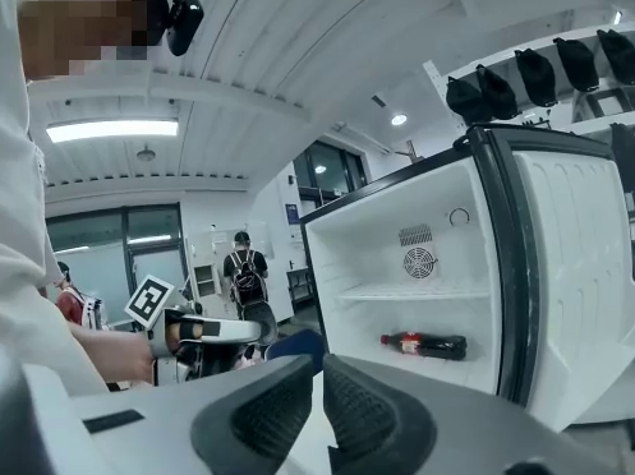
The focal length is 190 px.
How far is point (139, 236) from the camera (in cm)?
240.7
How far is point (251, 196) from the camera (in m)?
3.42
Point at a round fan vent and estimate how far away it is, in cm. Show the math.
Position in the image: (419, 263)
Edges: (408, 273), (430, 251)
Apparent span = sqrt((430 - 408)**2 + (273 - 251)**2) = 31 px
Real span ~ 7.9 cm
Depth = focal length * real span / apparent span = 190 * 7.9 / 31 = 48.4 cm
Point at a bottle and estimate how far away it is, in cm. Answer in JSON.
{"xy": [422, 345], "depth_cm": 43.8}
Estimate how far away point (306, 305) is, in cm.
353.3
